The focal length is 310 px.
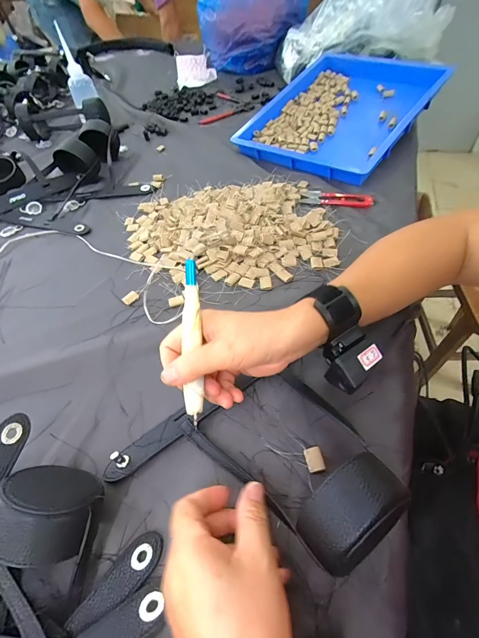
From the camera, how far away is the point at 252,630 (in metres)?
0.16

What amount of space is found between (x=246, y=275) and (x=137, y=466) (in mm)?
257

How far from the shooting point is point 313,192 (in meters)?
0.52

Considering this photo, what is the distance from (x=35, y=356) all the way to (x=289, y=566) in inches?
13.76

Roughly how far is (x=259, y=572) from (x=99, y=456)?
0.624 ft

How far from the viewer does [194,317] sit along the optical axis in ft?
0.86

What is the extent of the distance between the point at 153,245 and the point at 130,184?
0.20 metres

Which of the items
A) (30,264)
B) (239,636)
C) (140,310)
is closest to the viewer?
(239,636)

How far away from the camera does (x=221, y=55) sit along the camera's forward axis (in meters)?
0.88

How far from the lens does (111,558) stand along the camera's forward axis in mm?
254

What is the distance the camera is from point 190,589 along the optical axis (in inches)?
6.98

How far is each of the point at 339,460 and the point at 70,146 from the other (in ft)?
2.16

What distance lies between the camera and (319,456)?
0.28 m

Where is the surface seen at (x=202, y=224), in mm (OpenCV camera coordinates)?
(-55, -141, 466)

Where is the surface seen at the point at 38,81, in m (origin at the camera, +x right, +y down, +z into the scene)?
(-0.557, -0.659, 0.870)

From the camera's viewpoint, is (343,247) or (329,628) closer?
(329,628)

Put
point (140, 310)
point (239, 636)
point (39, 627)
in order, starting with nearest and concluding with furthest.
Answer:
point (239, 636)
point (39, 627)
point (140, 310)

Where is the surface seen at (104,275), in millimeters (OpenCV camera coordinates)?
(-197, -64, 456)

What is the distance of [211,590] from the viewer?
173 millimetres

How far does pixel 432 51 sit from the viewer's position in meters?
0.75

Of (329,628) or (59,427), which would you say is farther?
(59,427)

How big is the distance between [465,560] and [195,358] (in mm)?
306

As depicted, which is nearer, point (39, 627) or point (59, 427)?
point (39, 627)
